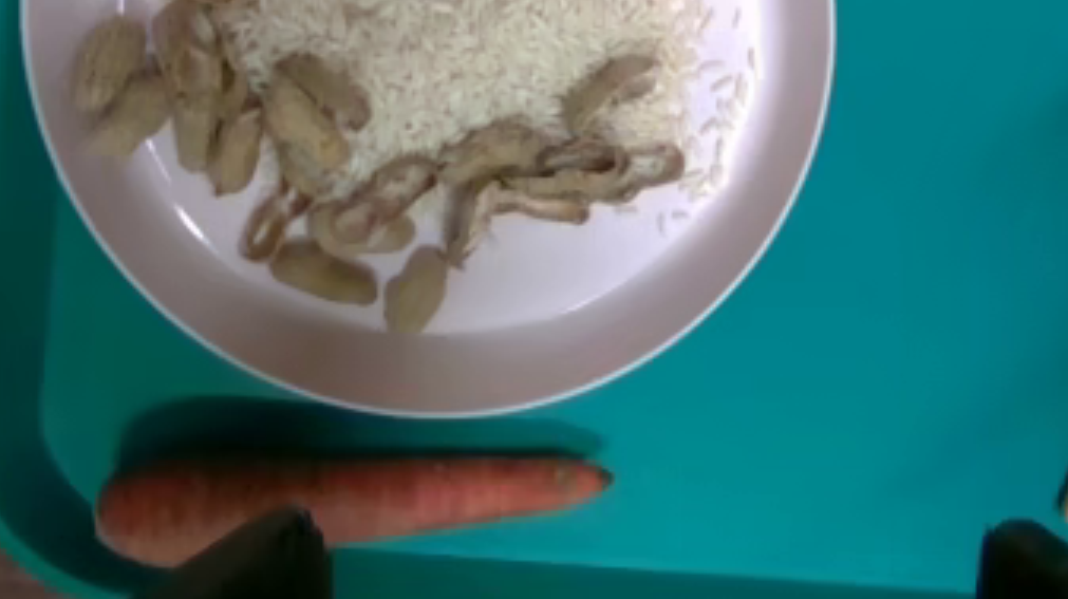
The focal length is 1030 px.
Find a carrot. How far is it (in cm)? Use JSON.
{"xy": [179, 505], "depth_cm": 25.4}
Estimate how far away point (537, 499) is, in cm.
27.7
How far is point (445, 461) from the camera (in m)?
0.274
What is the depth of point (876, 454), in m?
0.310
